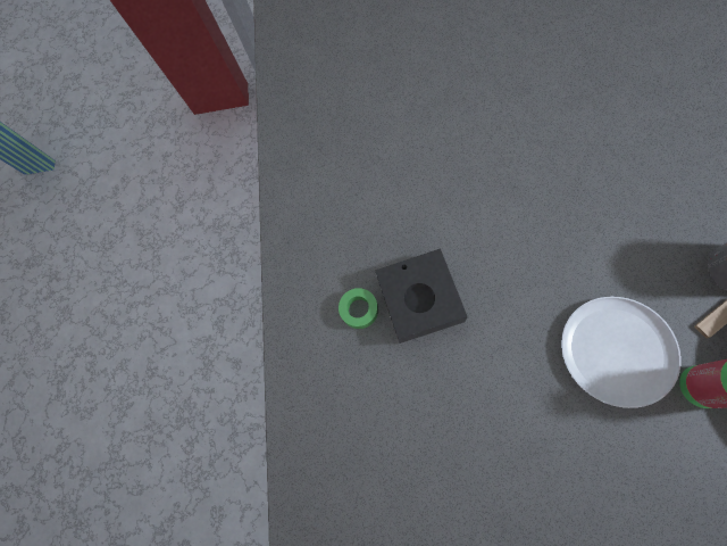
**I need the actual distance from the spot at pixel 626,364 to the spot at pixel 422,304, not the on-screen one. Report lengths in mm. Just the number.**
278

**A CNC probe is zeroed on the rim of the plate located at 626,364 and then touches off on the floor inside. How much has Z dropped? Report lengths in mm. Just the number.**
10

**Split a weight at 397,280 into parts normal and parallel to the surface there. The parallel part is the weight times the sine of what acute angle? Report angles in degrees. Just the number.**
0

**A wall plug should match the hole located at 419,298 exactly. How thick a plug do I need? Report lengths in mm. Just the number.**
43

